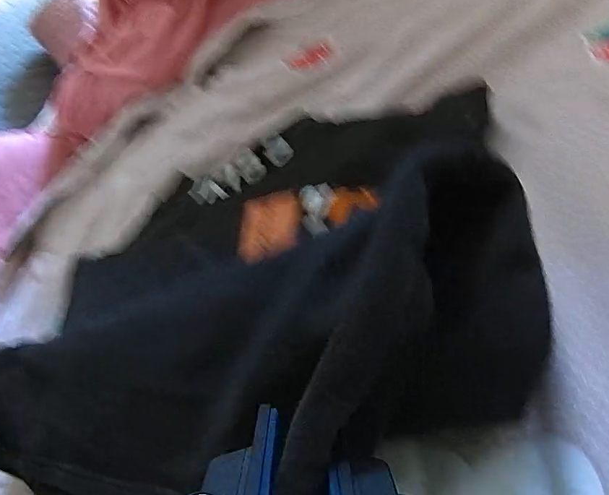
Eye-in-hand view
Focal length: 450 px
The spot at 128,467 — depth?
about 0.202 m

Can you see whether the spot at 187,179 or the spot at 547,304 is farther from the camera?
the spot at 187,179

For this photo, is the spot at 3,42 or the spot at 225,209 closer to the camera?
the spot at 225,209

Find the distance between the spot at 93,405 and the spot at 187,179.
about 0.220 m

